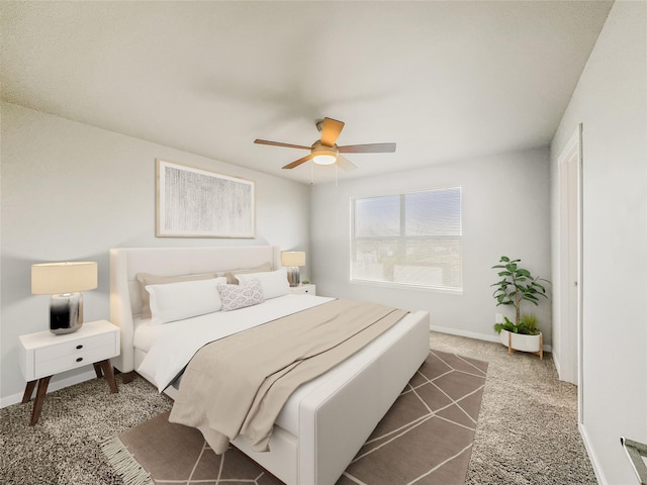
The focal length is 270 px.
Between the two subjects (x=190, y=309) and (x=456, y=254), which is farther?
(x=456, y=254)

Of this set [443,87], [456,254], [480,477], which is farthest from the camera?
[456,254]

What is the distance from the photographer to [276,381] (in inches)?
59.7

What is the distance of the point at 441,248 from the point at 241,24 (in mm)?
3736

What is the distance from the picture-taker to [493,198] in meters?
3.67

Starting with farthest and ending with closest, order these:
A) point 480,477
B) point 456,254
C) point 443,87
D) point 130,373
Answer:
1. point 456,254
2. point 130,373
3. point 443,87
4. point 480,477

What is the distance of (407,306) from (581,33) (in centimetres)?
366

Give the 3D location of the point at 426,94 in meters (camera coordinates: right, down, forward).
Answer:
(0.83, -1.20, 2.17)

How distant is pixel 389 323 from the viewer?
8.36ft

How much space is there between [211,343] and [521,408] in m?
2.52

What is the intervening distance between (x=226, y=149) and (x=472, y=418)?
145 inches

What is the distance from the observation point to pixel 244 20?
1.46m

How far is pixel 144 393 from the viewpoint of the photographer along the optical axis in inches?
96.0

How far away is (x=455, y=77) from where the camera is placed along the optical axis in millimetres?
1946

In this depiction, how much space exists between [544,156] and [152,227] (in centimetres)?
487

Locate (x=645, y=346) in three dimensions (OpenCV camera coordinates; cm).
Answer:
(128, 41, 106)

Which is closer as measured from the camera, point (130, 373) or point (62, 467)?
point (62, 467)

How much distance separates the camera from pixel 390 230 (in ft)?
15.2

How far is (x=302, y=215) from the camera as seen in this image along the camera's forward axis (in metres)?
5.29

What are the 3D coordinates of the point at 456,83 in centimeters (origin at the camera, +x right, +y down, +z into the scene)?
(101, -120, 202)

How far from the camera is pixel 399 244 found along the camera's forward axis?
454 centimetres

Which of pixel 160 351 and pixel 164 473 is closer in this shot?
pixel 164 473

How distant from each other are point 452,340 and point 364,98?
334cm
